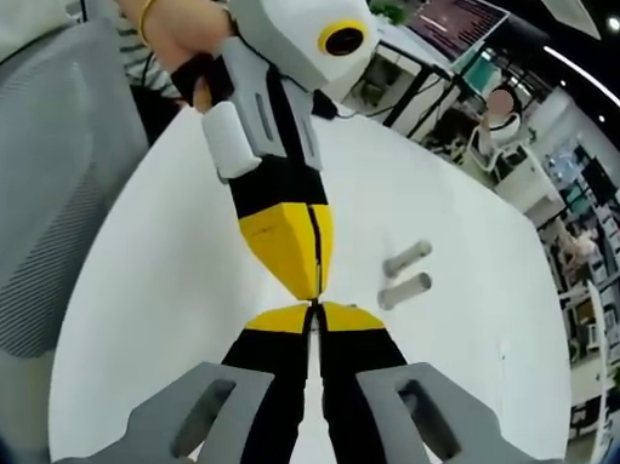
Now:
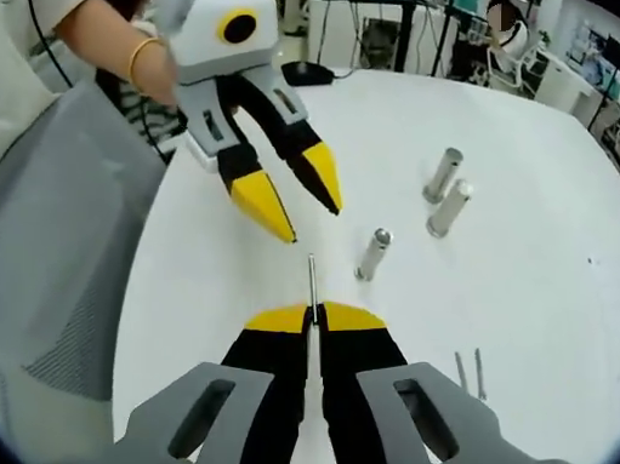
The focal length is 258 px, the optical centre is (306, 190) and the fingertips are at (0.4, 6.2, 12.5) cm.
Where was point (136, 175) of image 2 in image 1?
[116, 145]
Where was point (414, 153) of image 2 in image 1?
[384, 221]
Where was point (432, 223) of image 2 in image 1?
[384, 296]
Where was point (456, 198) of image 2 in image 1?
[416, 288]
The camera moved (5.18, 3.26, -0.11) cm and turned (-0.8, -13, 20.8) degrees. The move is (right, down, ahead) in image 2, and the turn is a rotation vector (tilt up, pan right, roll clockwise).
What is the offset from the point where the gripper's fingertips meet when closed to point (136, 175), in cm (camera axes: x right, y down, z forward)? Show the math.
Same point in image 1: (116, 145)
Lens distortion: too large to triangulate
Estimated depth ≈ 26.3 cm
Right of the camera ≈ -20.6 cm
Down from the camera ≈ -1.9 cm
Offset = (right, down, depth) − fingertips = (-20.6, -1.9, 26.3) − (0.4, 6.2, 12.5) = (-21.0, -8.1, 13.8) cm
Between the fingers? no
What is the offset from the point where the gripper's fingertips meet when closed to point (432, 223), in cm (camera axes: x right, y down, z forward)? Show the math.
Same point in image 1: (384, 296)
Lens distortion: large, but it has little effect on this depth
Corrected for the turn = (384, 296) rotated by (0.8, 13, -20.8) degrees = (490, 255)
Parallax in x = 490 − 432 = 58 px
Pixels from centre = 490 − 306 = 184 px
Depth = (focal length × move right − pixels from centre × move ahead) ÷ parallax = (258 × 5.18 − 184 × (-0.11)) ÷ 58 = (1336.44 − (-20.24)) ÷ 58 = 1356.68 ÷ 58 = 23.4 cm
Right of the camera ≈ 12.5 cm
Down from the camera ≈ 3.3 cm
Offset = (right, down, depth) − fingertips = (12.5, 3.3, 23.4) − (0.4, 6.2, 12.5) = (12.1, -2.9, 10.9) cm
Between the fingers? no
